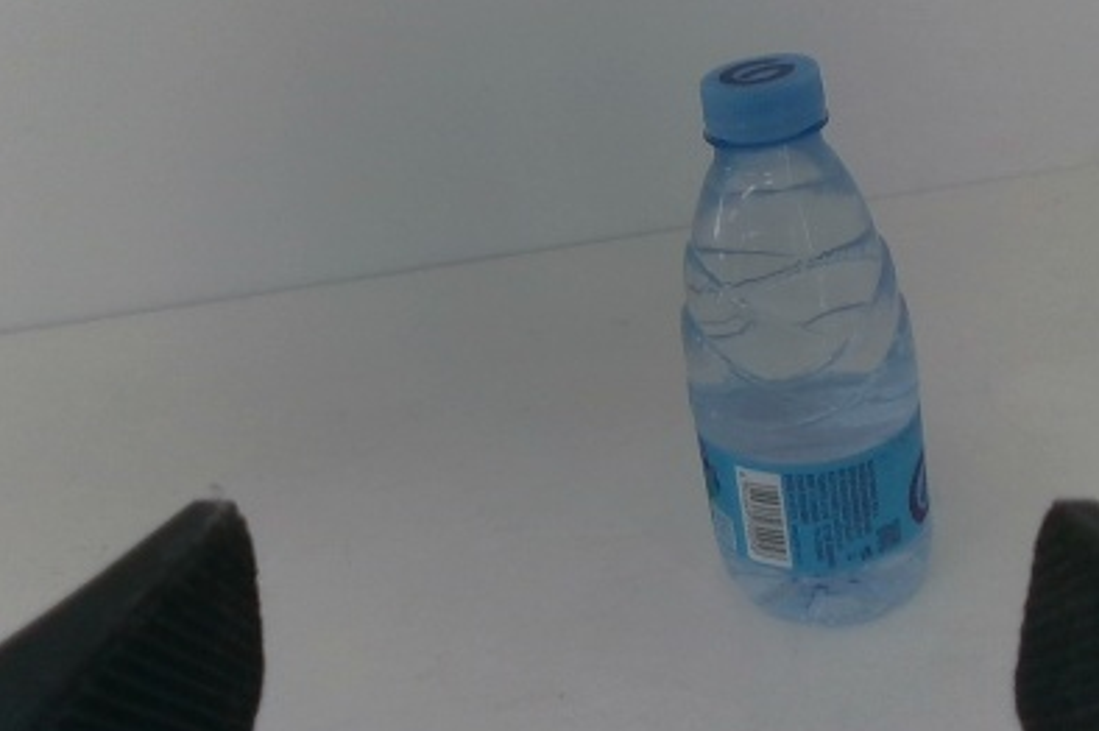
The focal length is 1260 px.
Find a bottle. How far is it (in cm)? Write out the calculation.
Location: (804, 350)
Edges: (757, 56), (837, 623)
Size in pixels = √((837 − 757)² + (623 − 56)²) = 573 px
Real size ≈ 16.4 cm
Depth = focal length × real size / size in pixels = 1260 × 16.4 / 573 = 36.1 cm
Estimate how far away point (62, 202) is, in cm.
67.0
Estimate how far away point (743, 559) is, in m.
0.366
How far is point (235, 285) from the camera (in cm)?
68.7
